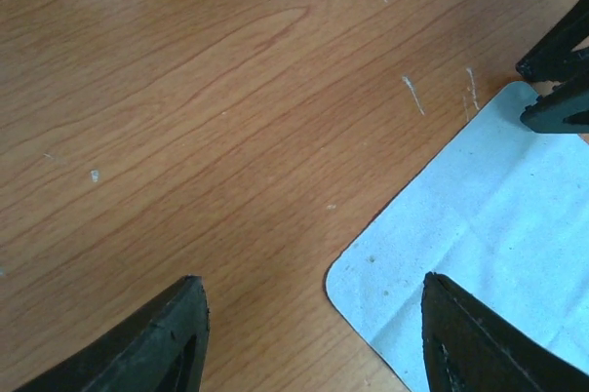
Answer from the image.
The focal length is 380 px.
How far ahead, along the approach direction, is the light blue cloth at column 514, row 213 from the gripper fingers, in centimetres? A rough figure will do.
7
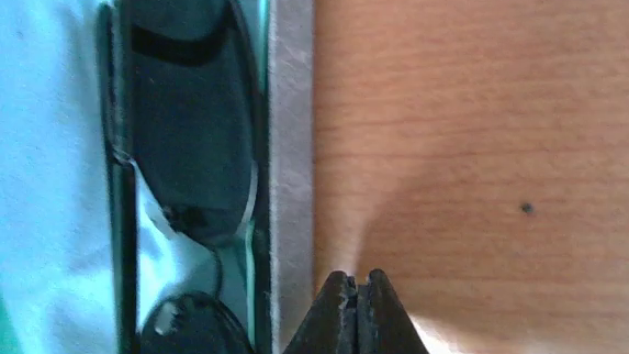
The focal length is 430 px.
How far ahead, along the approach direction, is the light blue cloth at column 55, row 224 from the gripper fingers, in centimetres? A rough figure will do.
1
